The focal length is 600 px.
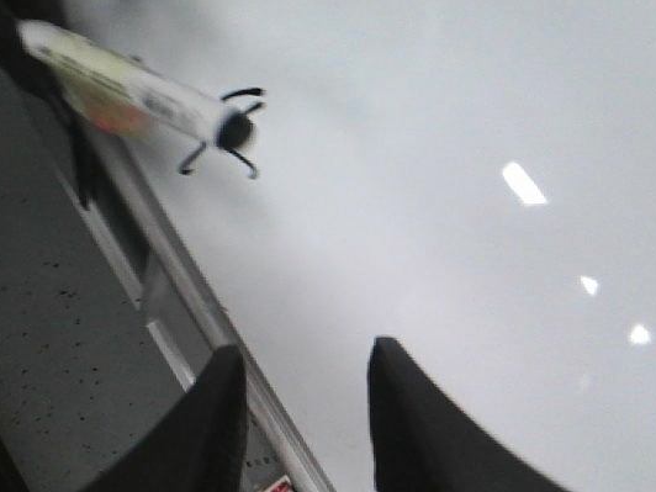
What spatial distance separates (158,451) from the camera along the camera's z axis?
77mm

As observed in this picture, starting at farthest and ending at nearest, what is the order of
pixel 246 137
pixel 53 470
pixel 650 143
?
1. pixel 53 470
2. pixel 650 143
3. pixel 246 137

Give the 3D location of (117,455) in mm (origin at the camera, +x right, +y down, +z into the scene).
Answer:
(-363, 361, 1056)

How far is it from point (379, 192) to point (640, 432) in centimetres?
15.4

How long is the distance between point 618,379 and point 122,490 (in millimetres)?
247

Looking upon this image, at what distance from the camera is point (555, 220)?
0.267m

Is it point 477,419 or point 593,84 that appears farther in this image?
point 477,419

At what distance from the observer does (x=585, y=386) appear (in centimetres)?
27.1

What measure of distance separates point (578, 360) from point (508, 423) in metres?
0.045

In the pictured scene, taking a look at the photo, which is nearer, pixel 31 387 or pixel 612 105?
pixel 612 105

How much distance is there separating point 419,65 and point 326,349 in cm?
15.3

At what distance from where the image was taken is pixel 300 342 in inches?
13.03

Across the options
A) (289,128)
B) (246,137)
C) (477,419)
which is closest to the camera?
(246,137)

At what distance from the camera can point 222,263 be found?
34.6 centimetres

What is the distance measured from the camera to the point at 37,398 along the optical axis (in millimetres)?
1049

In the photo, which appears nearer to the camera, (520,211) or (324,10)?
(520,211)

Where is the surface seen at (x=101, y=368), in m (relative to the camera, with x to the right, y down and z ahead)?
(-0.407, 0.219, 1.089)

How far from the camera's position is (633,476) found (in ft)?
0.881

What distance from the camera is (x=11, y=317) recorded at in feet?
3.582

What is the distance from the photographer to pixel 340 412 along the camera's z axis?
12.84 inches

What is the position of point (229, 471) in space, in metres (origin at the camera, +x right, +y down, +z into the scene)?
(-0.014, 0.033, 0.089)

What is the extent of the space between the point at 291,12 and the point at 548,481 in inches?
11.05
